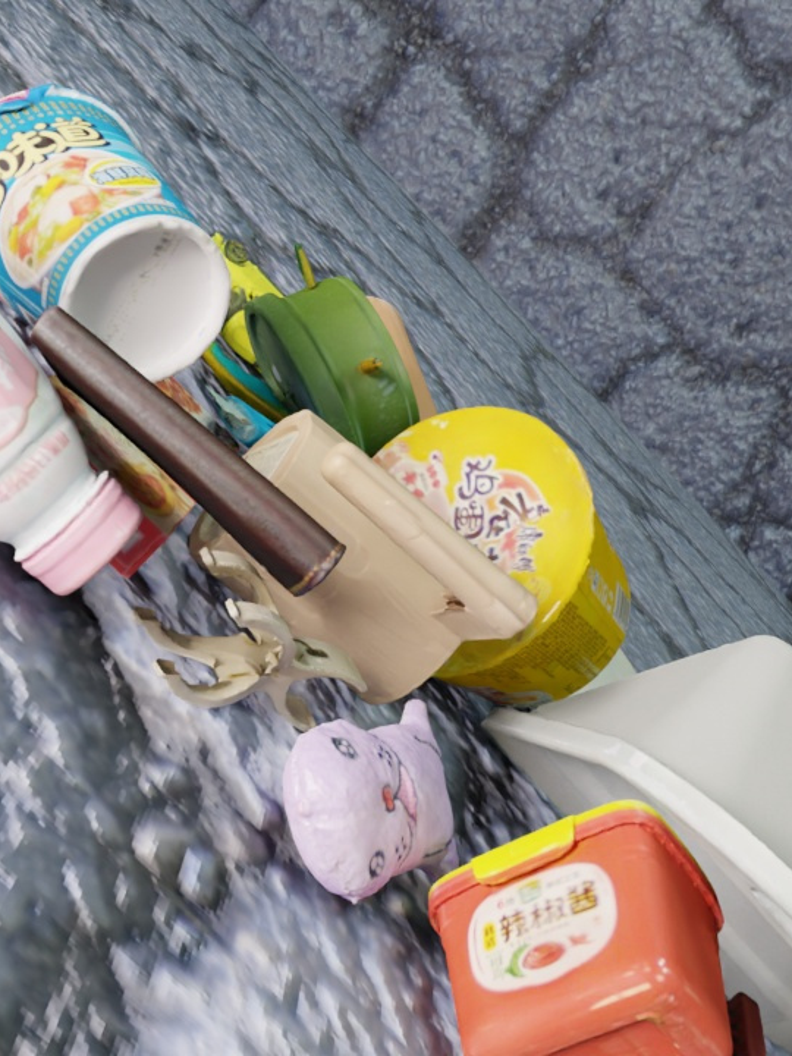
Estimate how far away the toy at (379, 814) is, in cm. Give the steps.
Edges: (331, 721), (375, 894)
Physical size ~ 6.4 cm
Size in the image = sqrt((375 - 331)**2 + (894 - 721)**2) = 179 px
Focal length ~ 1350 px
Depth = focal length * physical size / size in the image = 1350 * 6.4 / 179 = 48.3 cm
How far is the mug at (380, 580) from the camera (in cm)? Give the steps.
Edges: (279, 422), (509, 637)
Physical size ~ 13.1 cm
Size in the image = sqrt((509 - 279)**2 + (637 - 422)**2) = 315 px
Depth = focal length * physical size / size in the image = 1350 * 13.1 / 315 = 56.1 cm
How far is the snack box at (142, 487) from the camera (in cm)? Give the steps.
Edges: (59, 380), (124, 577)
Physical size ~ 8.6 cm
Size in the image = sqrt((124 - 59)**2 + (577 - 380)**2) = 207 px
Depth = focal length * physical size / size in the image = 1350 * 8.6 / 207 = 56.1 cm
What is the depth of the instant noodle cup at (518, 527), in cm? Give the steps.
Edges: (469, 407), (554, 700)
Physical size ~ 15.4 cm
Size in the image = sqrt((554 - 469)**2 + (700 - 407)**2) = 305 px
Depth = focal length * physical size / size in the image = 1350 * 15.4 / 305 = 68.2 cm
